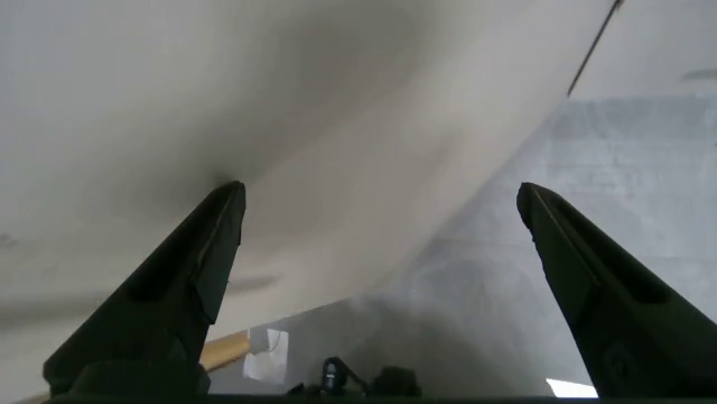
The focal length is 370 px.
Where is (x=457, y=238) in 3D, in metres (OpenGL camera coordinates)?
(0.182, -0.068, -0.661)

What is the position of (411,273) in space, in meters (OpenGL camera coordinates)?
(0.103, -0.136, -0.688)

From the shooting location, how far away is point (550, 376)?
0.577 meters

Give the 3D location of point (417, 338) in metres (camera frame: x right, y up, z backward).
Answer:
(0.110, -0.251, -0.665)

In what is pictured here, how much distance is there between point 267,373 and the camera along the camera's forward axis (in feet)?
2.571

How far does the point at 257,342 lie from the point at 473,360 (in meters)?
0.454

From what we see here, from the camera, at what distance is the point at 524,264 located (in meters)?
0.615

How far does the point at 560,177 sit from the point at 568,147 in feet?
0.169

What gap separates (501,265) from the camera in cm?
62.8

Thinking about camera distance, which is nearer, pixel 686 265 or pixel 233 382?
pixel 686 265

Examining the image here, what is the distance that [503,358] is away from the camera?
1.986 ft

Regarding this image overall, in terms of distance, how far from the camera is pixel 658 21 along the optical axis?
1.024ft

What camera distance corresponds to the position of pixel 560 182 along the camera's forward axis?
612 mm

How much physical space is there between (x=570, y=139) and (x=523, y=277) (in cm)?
24.3

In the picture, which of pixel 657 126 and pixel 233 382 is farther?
pixel 233 382

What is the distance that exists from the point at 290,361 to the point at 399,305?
0.887ft

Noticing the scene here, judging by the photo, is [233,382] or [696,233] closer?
[696,233]

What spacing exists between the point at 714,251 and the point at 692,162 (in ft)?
0.443

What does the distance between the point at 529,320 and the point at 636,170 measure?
294 mm

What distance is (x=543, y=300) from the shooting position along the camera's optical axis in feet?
1.961

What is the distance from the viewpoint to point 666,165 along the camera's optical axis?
55.9cm
